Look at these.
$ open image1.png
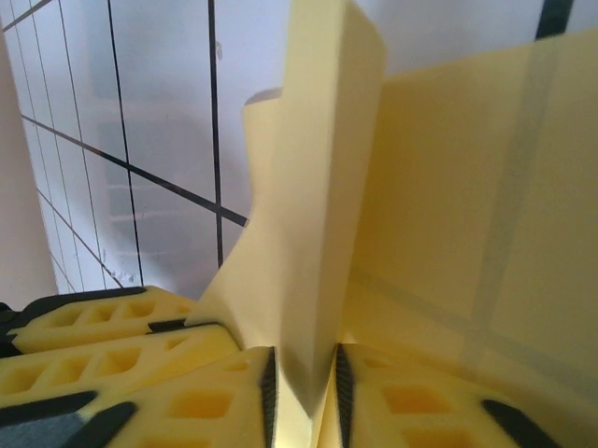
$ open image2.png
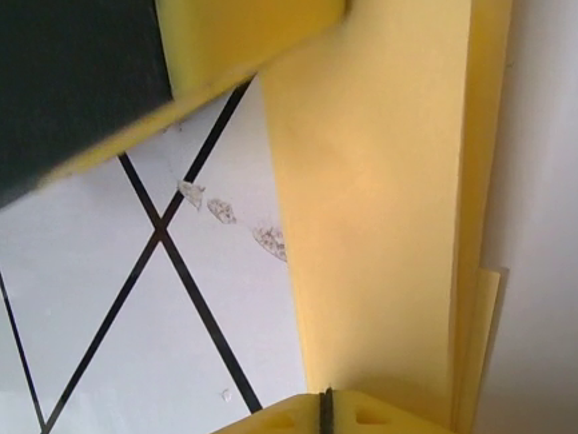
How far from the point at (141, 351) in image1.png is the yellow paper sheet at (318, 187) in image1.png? 65mm.
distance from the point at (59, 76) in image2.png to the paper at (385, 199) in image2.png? 52mm.
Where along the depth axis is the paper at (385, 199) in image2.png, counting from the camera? 87mm.
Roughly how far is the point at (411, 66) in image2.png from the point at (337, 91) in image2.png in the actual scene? 16mm.
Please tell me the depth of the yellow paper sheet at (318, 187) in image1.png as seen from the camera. 96mm.
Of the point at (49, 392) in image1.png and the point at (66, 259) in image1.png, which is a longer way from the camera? The point at (66, 259) in image1.png.
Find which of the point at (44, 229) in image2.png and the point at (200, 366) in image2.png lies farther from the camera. The point at (44, 229) in image2.png.
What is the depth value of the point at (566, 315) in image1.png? 62mm.
